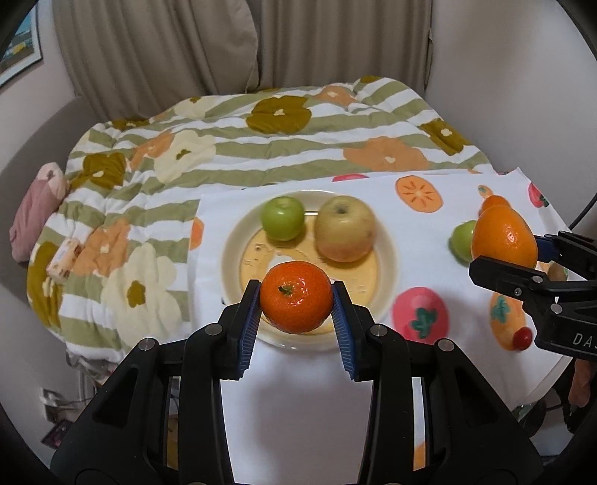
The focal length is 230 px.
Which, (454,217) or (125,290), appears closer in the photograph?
(454,217)

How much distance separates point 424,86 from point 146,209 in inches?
63.28

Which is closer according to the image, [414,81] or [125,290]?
[125,290]

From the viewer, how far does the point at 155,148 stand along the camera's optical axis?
0.754 metres

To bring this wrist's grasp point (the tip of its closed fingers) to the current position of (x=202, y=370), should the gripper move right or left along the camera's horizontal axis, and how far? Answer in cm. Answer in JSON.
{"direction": "left", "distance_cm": 2.8}

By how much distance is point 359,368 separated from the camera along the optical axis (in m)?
0.065

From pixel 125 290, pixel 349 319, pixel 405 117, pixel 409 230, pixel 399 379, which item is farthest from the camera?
pixel 405 117

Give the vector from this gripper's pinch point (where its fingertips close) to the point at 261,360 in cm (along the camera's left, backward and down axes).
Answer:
(3.6, -7.2, 9.9)

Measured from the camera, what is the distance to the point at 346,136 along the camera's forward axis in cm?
73.1

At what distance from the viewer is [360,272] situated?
25.1 cm

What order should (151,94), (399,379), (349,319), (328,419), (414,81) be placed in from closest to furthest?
(399,379) → (349,319) → (328,419) → (151,94) → (414,81)

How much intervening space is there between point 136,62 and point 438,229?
4.904 ft

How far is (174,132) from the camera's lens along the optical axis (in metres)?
0.790

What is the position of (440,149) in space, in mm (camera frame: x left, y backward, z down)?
(-523, -687, -288)

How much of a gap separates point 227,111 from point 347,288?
0.967 m

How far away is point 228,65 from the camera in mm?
861

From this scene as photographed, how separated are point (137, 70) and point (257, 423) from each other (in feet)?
4.960

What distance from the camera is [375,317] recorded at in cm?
19.2

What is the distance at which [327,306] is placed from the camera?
0.344 ft

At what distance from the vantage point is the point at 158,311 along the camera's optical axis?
17.22 inches

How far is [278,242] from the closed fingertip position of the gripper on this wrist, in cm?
15.4

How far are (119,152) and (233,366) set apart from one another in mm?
1076

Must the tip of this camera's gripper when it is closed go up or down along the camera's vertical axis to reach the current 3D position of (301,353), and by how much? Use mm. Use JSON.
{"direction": "down", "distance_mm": 90}

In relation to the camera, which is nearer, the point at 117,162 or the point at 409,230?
the point at 409,230

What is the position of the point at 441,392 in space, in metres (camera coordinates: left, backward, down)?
(-0.043, -0.045, 0.049)

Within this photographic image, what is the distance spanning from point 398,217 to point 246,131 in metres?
0.683

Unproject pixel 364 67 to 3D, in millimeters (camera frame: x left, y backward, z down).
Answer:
(-391, -1052, -932)
